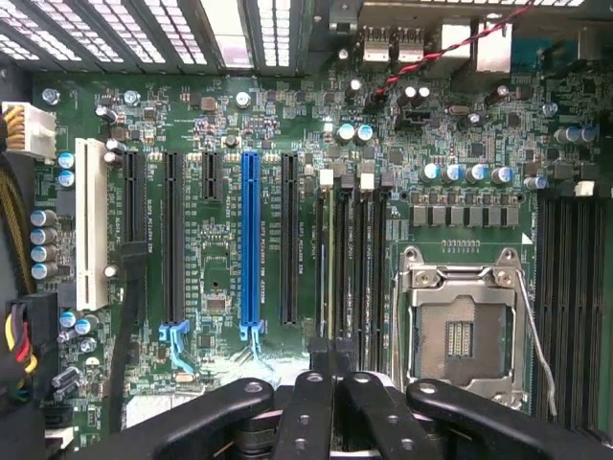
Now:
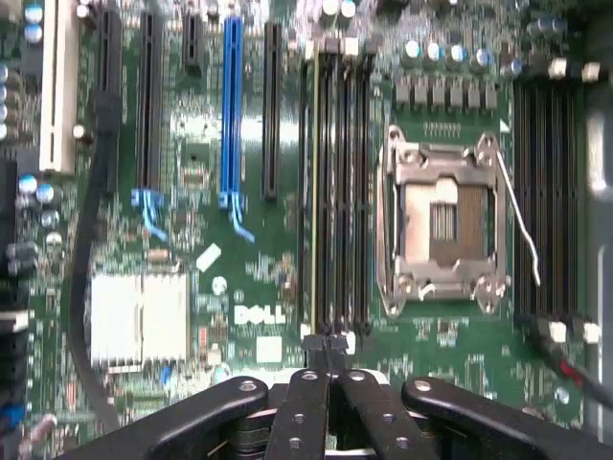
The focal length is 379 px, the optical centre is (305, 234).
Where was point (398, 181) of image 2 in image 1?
[415, 303]
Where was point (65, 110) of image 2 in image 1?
[97, 253]
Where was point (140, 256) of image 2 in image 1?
[169, 376]
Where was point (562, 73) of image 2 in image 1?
[589, 194]
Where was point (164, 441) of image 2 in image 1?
on the gripper
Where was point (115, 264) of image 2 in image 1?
[147, 383]
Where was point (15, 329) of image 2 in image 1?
[63, 446]
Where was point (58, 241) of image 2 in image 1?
[96, 363]
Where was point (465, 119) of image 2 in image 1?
[485, 233]
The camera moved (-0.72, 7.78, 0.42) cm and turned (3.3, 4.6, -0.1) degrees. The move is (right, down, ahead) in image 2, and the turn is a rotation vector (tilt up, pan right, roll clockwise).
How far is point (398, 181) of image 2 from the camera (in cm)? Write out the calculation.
Match in image 1: (415, 303)
Lens distortion: small
Without the rotation = (415, 303) rotated by (-3.3, -4.6, 0.1) degrees = (384, 324)
Disparity in y = 324 - 181 = 143 px
Pixels from centre = 324 - 234 = 90 px
Depth = (focal length * move down - pixels from centre * move ahead) / disparity = (379 * 7.78 - 90 * 0.42) / 143 = (2948.62 - 37.8) / 143 = 2910.82 / 143 = 20.4 cm
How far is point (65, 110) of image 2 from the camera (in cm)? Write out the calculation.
Match in image 1: (97, 253)
Lens distortion: small
Without the rotation = (97, 253) rotated by (-3.3, -4.6, 0.1) degrees = (54, 276)
Disparity in y = 276 - 110 = 166 px
Pixels from centre = 276 - 234 = 42 px
Depth = (focal length * move down - pixels from centre * move ahead) / disparity = (379 * 7.78 - 42 * 0.42) / 166 = (2948.62 - 17.64) / 166 = 2930.98 / 166 = 17.7 cm
